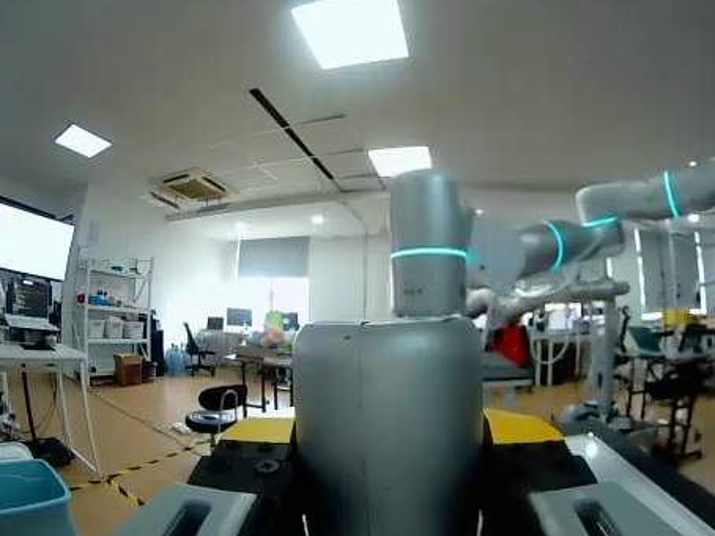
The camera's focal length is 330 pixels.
Pixel (446, 114) and pixel (292, 180): which one is nearer to the camera?
Answer:
pixel (446, 114)
Please report the distance between the lens and pixel (385, 152).
Answer:
315 cm
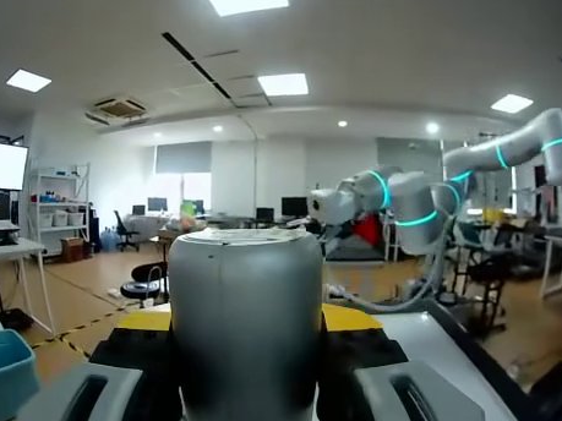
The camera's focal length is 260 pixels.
The probe located at (245, 383) and pixel (232, 122): which one is nearer to the camera?
Answer:
the probe located at (245, 383)
Please report the distance between the lens and pixel (336, 89).
Answer:
327 cm
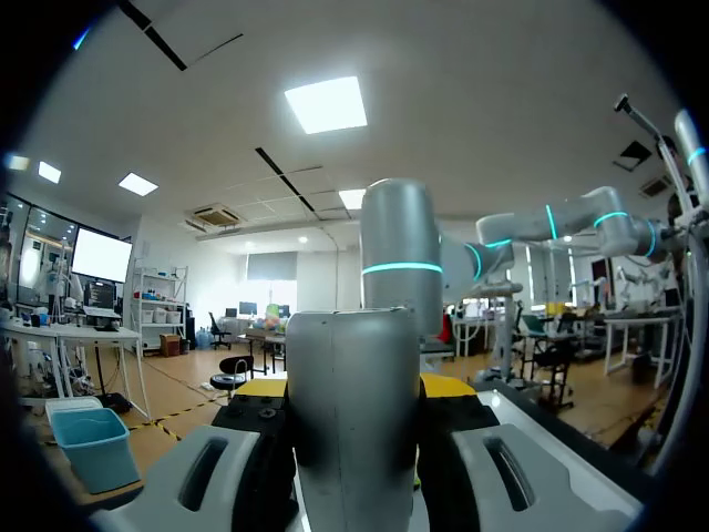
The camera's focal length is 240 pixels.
Pixel (219, 343) and pixel (448, 196): which one is nearer to the camera?
Answer:
pixel (448, 196)
Please report the distance between the lens and pixel (202, 346).
Answer:
410 cm
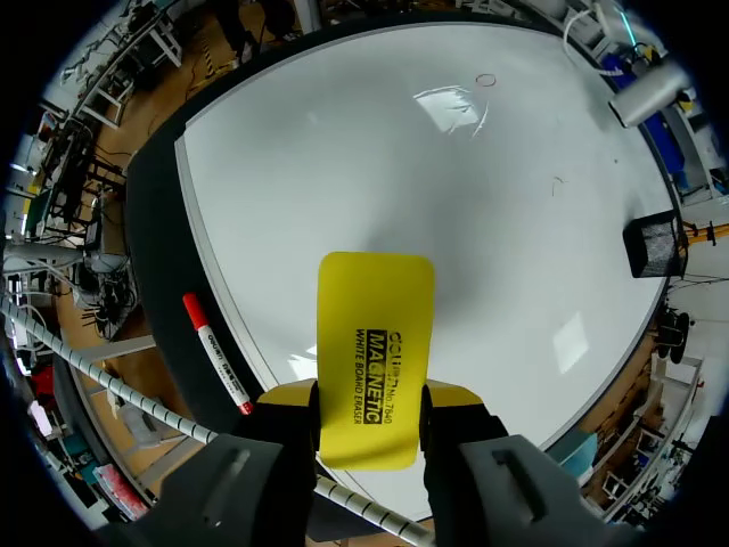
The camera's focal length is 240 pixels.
Pixel (196, 317) and the yellow eraser located at (375, 343): which one is nearer to the camera?
Answer:
the yellow eraser located at (375, 343)
Please report the distance between the lens and pixel (366, 377).
Answer:
9 cm
